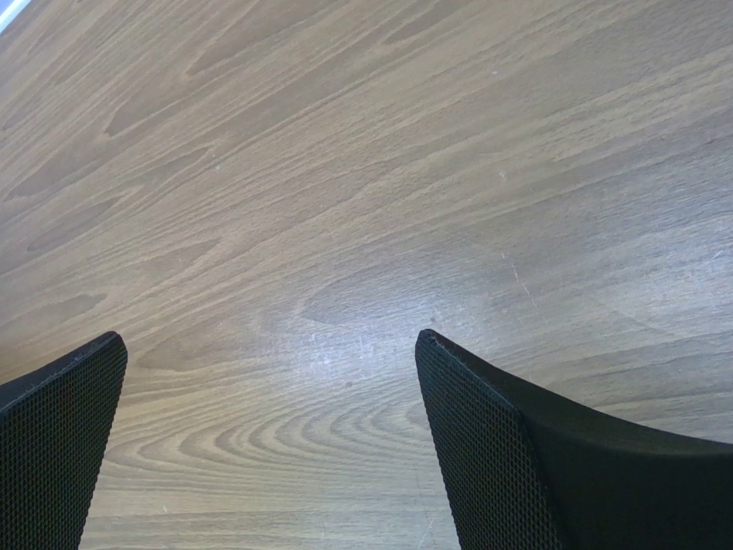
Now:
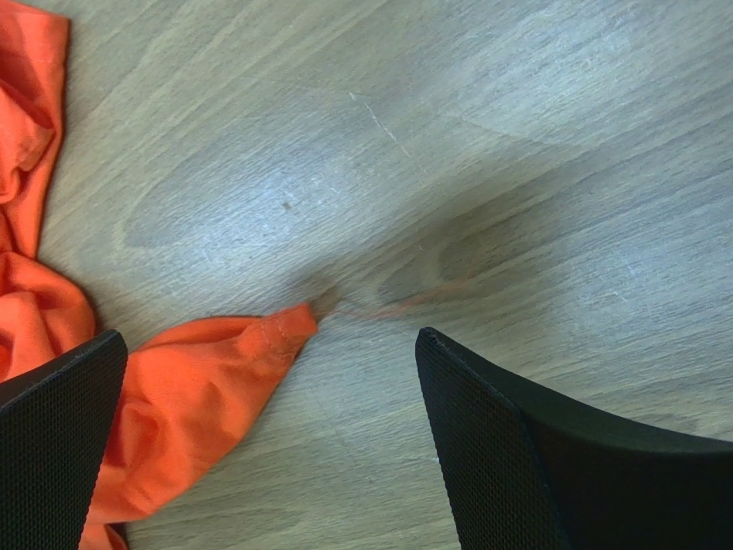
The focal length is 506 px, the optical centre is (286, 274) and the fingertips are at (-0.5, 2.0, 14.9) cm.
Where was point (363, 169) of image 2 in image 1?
[499, 309]
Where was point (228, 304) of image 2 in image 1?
[366, 380]
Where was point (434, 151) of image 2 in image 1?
[557, 309]
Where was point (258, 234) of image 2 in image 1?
[406, 335]
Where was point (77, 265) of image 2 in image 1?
[259, 321]
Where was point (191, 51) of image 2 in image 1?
[393, 198]
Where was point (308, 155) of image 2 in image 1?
[459, 288]
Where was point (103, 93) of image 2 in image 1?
[322, 209]
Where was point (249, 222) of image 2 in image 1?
[401, 324]
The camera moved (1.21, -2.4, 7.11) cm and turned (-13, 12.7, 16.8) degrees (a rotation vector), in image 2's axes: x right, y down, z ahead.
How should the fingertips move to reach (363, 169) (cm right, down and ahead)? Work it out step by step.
Match in image 1: (499, 309)
Lens distortion: small
Without the rotation = (499, 309) rotated by (13, -12.7, -16.8) degrees = (365, 151)
Shift in y = 151 - 169 = -18 px
Pixels from centre = 151 - 274 = -123 px
Depth = (focal length · move down - pixels from centre · move ahead) / shift = (506 · (-2.4) - (-123) · 7.11) / (-18) = (-1214.4 - (-874.53)) / (-18) = -339.87 / (-18) = 18.9 cm
Right of the camera = (x - centre x) · depth / focal length = (363 - 286) · 18.9 / 506 = 2.9 cm
Down from the camera = (y - centre y) · depth / focal length = (169 - 274) · 18.9 / 506 = -3.9 cm
Offset = (right, down, depth) - fingertips = (2.9, -3.9, 18.9) - (-0.5, 2.0, 14.9) = (3.4, -5.9, 4.0) cm
Between the fingers? no
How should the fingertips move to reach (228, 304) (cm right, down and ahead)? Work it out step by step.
Match in image 1: (366, 380)
Lens distortion: small
Without the rotation = (366, 380) rotated by (13, -12.7, -16.8) degrees = (264, 254)
Shift in y = 254 - 304 = -50 px
Pixels from centre = 254 - 274 = -20 px
Depth = (focal length · move down - pixels from centre · move ahead) / shift = (506 · (-2.4) - (-20) · 7.11) / (-50) = (-1214.4 - (-142.2)) / (-50) = -1072.2 / (-50) = 21.4 cm
Right of the camera = (x - centre x) · depth / focal length = (228 - 286) · 21.4 / 506 = -2.5 cm
Down from the camera = (y - centre y) · depth / focal length = (304 - 274) · 21.4 / 506 = 1.3 cm
Offset = (right, down, depth) - fingertips = (-2.5, 1.3, 21.4) - (-0.5, 2.0, 14.9) = (-2.0, -0.7, 6.5) cm
Between the fingers? no
